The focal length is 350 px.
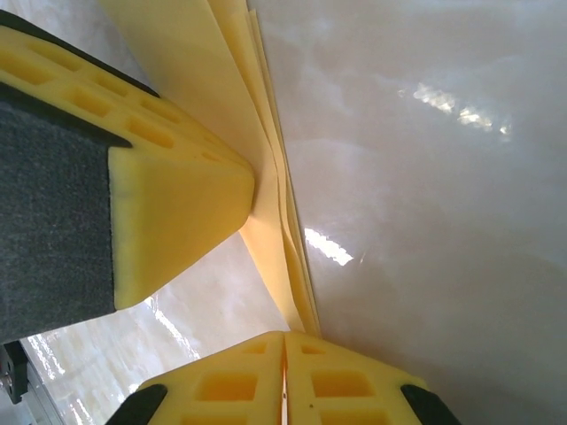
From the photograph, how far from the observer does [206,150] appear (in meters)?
0.080

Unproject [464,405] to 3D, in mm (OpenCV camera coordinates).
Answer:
(36, 38, 69)

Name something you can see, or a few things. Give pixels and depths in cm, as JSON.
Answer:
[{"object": "paper", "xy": [232, 80], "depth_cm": 8.8}]

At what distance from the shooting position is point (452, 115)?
61 mm

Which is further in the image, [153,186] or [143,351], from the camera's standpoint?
[143,351]

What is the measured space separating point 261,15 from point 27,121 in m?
0.056

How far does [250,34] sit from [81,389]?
0.768 ft

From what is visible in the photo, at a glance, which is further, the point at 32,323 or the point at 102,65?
the point at 102,65

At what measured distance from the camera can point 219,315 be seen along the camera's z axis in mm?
113

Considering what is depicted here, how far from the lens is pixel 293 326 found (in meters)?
0.093

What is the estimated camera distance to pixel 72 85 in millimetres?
65

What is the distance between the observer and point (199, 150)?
0.077m

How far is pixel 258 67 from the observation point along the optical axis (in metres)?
0.083

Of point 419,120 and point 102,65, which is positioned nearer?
point 419,120

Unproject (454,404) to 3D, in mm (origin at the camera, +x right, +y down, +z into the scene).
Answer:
(35, 38, 70)

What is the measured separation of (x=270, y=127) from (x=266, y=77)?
12mm

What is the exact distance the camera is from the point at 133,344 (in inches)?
6.19
